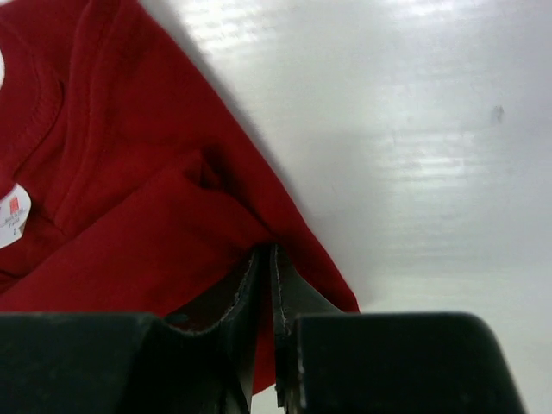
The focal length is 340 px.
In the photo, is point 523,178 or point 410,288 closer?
point 523,178

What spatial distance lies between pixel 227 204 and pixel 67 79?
0.078 meters

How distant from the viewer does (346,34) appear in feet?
0.368

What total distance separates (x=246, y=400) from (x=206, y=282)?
0.230ft

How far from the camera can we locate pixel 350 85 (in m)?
0.119

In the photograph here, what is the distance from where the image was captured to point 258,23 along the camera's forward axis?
0.115m

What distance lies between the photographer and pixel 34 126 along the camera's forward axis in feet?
0.457

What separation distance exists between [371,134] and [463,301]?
8.6cm

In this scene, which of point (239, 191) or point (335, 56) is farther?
point (239, 191)

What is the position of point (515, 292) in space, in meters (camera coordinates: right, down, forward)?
(0.101, 0.035, 0.143)

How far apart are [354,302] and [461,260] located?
1.90 inches

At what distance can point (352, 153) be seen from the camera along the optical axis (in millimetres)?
129

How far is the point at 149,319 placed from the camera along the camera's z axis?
0.036m

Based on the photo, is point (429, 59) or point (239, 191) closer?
point (429, 59)

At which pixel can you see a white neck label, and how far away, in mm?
(9,216), 158 mm

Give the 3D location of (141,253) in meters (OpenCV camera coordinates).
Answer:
(-0.061, 0.019, 0.151)

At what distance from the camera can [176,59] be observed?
12.1cm

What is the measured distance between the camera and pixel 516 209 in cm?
12.8
